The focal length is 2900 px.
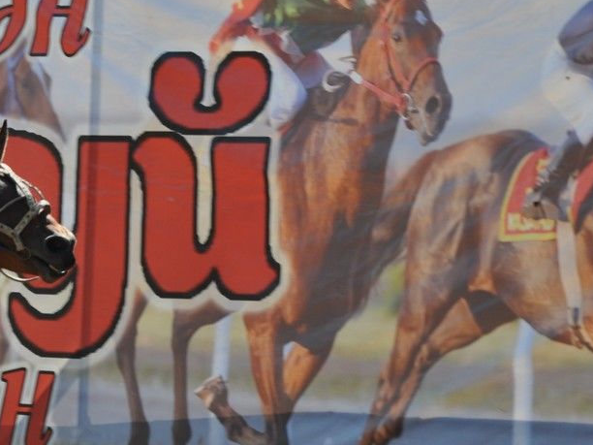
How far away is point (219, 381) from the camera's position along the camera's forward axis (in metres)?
15.6

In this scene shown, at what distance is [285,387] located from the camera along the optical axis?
50.4ft

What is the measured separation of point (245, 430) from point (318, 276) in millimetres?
926

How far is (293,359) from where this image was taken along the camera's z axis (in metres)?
15.3

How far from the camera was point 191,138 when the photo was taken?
15.9 metres

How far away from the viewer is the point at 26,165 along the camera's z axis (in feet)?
53.9

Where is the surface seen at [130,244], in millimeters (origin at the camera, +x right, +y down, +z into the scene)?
(-917, 123, 16025)

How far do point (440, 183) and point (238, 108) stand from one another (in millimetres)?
1373

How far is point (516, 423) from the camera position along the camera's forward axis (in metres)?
14.6

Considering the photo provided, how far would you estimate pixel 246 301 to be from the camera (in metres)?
15.6

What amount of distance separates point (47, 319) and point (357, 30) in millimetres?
2564

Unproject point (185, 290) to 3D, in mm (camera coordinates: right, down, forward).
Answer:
(-604, 369, 15805)

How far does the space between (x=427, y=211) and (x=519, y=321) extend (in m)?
0.78

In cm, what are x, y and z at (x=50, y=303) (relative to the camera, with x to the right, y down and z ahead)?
(-139, 46, 1639)

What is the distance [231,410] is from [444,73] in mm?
2184

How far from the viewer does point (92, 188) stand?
16.2 meters

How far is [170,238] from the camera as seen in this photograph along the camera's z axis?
1587 cm

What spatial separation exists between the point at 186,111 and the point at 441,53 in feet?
5.36
